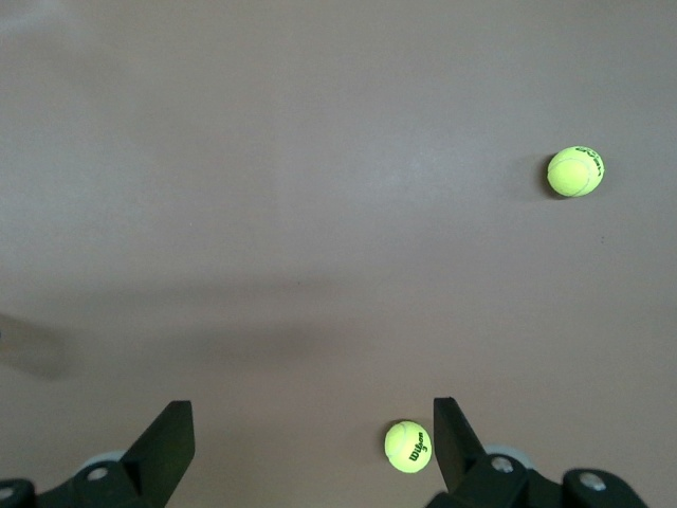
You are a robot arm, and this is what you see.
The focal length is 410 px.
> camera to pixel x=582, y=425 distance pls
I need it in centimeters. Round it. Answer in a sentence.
Looking through the camera, pixel x=582, y=425 is about 62 centimeters away.
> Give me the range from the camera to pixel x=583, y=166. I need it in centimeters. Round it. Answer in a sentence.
The camera sees pixel x=583, y=166 at a depth of 52 centimeters.
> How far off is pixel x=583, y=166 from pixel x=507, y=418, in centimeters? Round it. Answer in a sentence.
Pixel x=507, y=418 and pixel x=583, y=166 sit about 38 centimeters from each other.
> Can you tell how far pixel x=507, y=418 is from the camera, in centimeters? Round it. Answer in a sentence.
The camera's distance to pixel x=507, y=418 comes out to 62 centimeters.
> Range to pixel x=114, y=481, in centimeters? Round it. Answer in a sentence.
The camera's distance to pixel x=114, y=481 comes out to 10 centimeters.
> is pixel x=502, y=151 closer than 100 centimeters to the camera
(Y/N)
Y
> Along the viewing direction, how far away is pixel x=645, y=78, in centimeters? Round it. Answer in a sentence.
Pixel x=645, y=78 lies at roughly 56 centimeters from the camera.
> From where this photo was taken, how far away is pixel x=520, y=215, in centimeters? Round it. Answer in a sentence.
Pixel x=520, y=215 is at a depth of 59 centimeters.
